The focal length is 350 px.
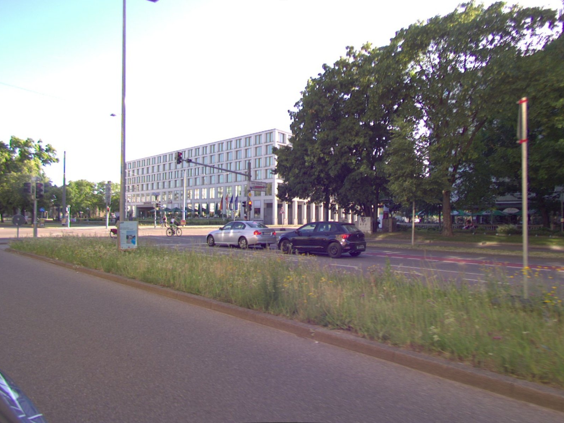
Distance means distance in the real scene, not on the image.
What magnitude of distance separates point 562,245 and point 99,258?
22.7 m

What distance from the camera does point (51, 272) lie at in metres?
9.16

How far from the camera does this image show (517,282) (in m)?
7.97

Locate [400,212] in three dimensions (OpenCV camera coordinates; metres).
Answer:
(21.42, 0.10, 63.12)

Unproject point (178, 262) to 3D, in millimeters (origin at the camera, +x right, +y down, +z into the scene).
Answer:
(-2537, 1213, 8667)

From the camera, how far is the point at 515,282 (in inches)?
316

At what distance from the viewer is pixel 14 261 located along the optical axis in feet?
38.3

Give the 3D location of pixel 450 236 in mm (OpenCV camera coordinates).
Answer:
(12296, 1751, 25443)

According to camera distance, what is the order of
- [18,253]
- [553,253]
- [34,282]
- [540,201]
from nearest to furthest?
[34,282]
[18,253]
[553,253]
[540,201]

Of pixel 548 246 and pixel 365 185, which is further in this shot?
pixel 365 185

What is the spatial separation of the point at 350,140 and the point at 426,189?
671 cm

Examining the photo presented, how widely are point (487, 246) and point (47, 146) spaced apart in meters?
78.3

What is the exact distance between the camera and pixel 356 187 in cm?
2725

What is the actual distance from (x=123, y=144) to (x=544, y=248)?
21207 millimetres

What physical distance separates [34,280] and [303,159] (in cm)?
2227

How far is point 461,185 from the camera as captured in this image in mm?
28518

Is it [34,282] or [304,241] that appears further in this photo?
[304,241]

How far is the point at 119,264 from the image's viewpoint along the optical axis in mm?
8242

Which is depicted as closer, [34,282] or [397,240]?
[34,282]

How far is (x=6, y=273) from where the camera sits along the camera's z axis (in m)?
9.16

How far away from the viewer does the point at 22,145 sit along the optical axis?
6708cm

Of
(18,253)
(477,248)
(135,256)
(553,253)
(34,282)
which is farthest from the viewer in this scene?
(477,248)

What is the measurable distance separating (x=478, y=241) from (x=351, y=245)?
42.9ft
